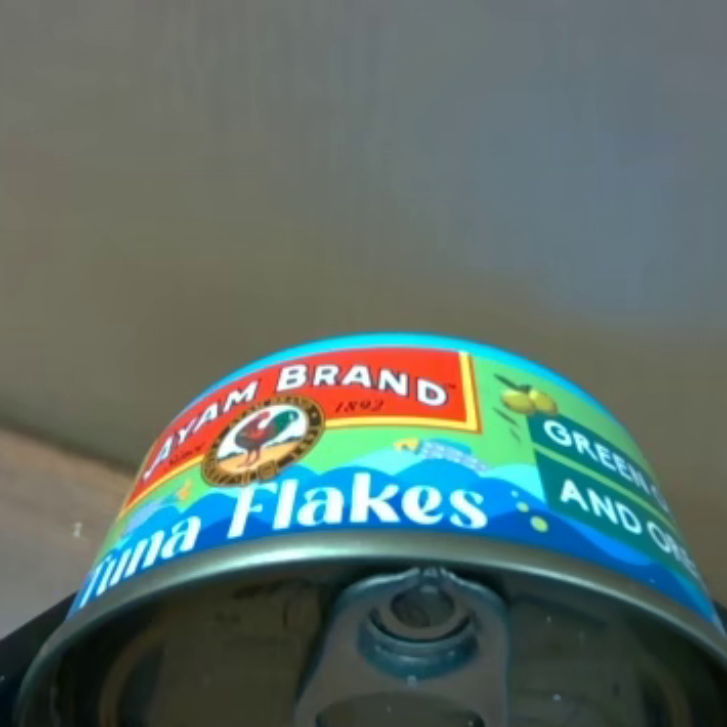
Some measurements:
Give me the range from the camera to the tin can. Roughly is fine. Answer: 5 cm
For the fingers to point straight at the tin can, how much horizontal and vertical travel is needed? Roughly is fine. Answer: 0 cm right / 3 cm up
